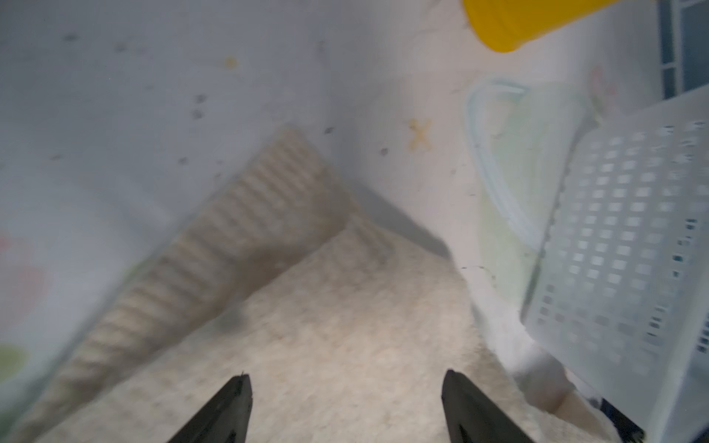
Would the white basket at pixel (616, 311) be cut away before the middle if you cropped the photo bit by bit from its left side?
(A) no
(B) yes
(A)

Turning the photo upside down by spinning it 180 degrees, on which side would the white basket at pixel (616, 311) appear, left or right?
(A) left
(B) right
(A)

